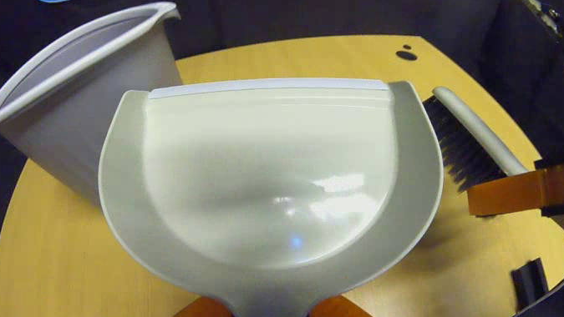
The range from the camera to the empty dustpan seen at (268, 170) is 16.9 cm.
The range offset of the surface at (462, 224) beyond the surface at (341, 131) is 9.6 cm.
In camera coordinates, the surface at (261, 17) has a depth of 58.1 cm.
Of the surface at (282, 40) and the surface at (450, 248), the one with the larger depth is the surface at (282, 40).
